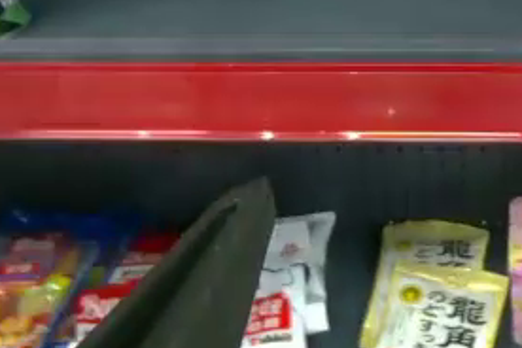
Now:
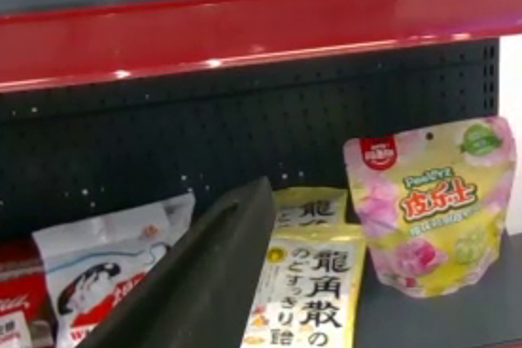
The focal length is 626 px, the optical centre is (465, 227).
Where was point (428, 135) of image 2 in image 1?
out of view
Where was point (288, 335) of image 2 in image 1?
out of view
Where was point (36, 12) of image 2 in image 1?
[261, 63]
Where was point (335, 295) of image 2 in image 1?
out of view
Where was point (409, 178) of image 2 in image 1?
out of view
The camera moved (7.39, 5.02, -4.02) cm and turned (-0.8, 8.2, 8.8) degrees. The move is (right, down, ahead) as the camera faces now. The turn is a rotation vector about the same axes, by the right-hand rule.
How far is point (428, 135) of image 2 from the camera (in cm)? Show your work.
Same point in image 1: out of view, so can't triangulate
Estimated depth ≈ 62.2 cm
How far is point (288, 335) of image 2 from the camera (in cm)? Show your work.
Same point in image 1: out of view, so can't triangulate
Estimated depth ≈ 66.8 cm
